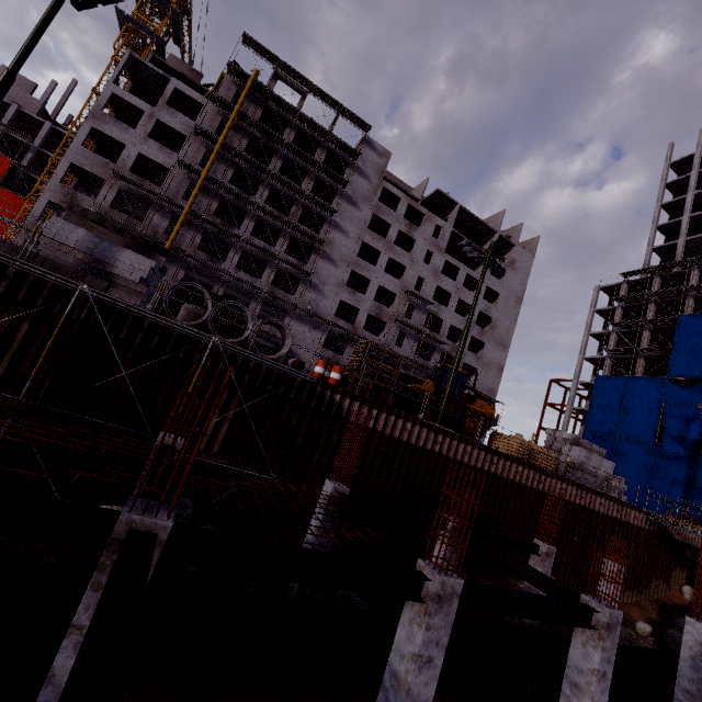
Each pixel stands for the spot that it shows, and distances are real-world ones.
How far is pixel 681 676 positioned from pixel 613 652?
4.57m

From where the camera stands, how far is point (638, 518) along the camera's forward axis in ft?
80.1

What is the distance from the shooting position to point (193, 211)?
111 ft

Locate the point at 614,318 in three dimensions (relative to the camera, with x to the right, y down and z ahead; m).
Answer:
(38.42, -4.71, 51.12)

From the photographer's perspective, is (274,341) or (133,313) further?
(274,341)

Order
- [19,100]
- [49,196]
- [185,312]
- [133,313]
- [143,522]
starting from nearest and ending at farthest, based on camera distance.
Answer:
[143,522] → [133,313] → [185,312] → [49,196] → [19,100]

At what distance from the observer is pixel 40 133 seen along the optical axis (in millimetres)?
49719

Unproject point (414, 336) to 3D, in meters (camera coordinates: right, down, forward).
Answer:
(8.22, -1.93, 45.72)

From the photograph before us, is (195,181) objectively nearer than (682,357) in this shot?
Yes

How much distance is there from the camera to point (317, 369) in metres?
16.2

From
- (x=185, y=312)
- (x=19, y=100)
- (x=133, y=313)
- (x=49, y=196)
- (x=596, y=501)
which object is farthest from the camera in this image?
(x=19, y=100)

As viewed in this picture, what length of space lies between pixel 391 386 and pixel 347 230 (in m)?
29.6

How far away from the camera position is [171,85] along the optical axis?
115 ft

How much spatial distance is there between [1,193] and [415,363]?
192ft

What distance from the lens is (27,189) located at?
155ft

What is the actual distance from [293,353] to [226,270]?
11.1 m

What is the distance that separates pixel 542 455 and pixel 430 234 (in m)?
33.8

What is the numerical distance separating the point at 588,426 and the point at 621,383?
6835 millimetres

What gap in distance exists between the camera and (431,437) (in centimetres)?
1748

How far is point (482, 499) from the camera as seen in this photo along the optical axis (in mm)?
18781

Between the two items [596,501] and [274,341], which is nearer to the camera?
[596,501]

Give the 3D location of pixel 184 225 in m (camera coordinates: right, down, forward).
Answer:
(-16.59, -12.53, 35.03)

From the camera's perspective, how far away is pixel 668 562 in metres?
25.6
